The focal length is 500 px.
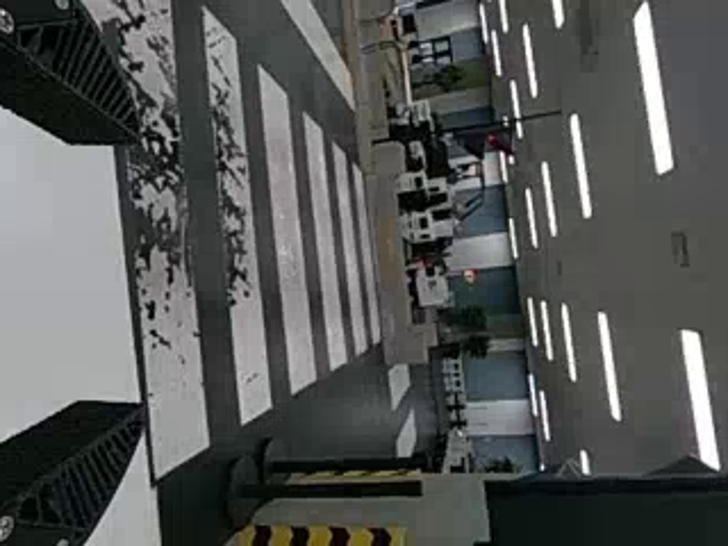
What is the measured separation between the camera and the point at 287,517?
7.855 feet

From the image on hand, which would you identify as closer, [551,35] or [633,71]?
[633,71]

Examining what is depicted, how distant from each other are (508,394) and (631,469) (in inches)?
345.50

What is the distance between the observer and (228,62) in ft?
9.299

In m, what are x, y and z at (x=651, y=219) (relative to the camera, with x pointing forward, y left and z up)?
(4.167, -2.310, 0.433)

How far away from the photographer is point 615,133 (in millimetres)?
4770

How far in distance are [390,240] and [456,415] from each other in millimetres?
8455

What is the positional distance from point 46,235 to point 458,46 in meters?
15.138

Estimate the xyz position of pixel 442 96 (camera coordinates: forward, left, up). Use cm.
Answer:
(1461.3, -225.3, 515.6)

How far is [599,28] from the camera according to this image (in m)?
4.855

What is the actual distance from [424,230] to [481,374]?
21.557 feet

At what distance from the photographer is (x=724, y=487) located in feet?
4.523

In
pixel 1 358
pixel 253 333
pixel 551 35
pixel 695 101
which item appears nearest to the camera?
pixel 1 358

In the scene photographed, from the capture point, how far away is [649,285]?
4.421 m

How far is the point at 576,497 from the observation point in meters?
1.435

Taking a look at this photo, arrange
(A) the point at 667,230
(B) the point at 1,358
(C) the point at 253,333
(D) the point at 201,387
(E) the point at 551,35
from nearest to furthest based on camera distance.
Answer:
1. (B) the point at 1,358
2. (D) the point at 201,387
3. (C) the point at 253,333
4. (A) the point at 667,230
5. (E) the point at 551,35

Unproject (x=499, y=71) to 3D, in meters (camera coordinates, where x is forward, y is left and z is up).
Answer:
(12.031, -3.198, 4.815)

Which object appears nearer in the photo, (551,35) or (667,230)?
(667,230)

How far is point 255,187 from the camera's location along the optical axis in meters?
3.027

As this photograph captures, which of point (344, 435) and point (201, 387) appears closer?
point (201, 387)

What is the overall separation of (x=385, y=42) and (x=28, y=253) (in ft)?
21.530

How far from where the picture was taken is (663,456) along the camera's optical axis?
457.1 cm

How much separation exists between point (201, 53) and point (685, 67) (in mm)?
3023
